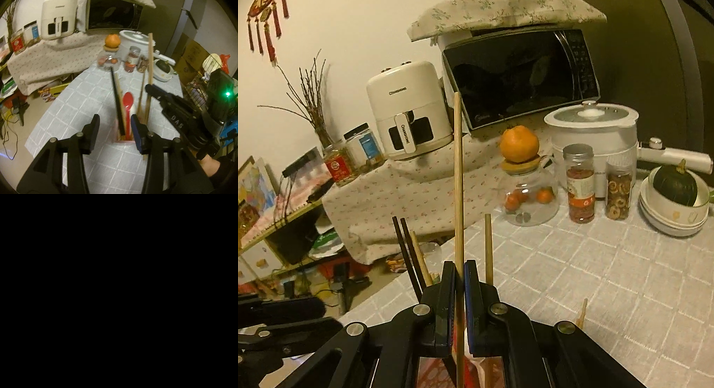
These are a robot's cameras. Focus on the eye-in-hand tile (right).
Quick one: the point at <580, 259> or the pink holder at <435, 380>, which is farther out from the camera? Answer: The point at <580, 259>
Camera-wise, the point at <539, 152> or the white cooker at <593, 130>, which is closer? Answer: The white cooker at <593, 130>
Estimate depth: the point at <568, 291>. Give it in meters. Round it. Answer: 0.29 meters
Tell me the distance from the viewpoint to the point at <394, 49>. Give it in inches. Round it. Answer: 28 inches
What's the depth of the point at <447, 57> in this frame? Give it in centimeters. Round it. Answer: 48 centimeters
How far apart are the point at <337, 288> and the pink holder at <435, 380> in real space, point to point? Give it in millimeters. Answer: 745 millimeters
